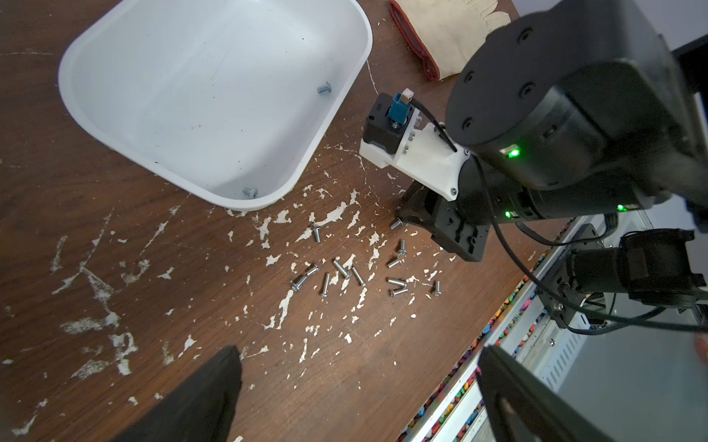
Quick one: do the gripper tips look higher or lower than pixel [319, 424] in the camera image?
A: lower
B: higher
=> B: higher
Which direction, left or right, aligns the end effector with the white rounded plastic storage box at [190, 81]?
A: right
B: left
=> B: left
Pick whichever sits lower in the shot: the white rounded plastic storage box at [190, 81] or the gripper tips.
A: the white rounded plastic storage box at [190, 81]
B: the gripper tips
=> B: the gripper tips
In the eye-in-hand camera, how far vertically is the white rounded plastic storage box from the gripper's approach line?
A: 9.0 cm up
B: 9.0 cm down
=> A: 9.0 cm up
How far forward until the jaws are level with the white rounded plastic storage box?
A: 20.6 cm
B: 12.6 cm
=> A: 20.6 cm
